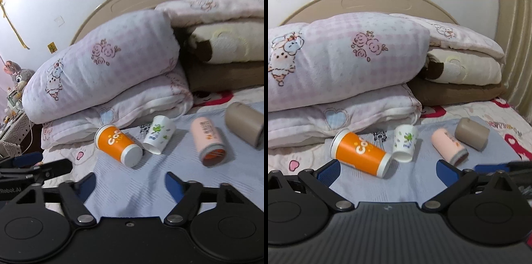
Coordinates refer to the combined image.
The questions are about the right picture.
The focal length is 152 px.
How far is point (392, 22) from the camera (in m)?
0.343
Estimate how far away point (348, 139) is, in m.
0.350
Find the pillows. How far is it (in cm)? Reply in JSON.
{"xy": [324, 67], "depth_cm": 31.2}
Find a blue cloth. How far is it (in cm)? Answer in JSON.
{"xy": [405, 183], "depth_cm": 34.4}
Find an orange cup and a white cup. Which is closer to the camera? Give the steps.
Orange cup: pixel (360, 154), depth ≈ 33.4 cm
White cup: pixel (405, 142), depth ≈ 37.5 cm
Compare the depths: 33.4 < 37.5
Closer to the camera: orange cup
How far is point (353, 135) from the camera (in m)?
0.366
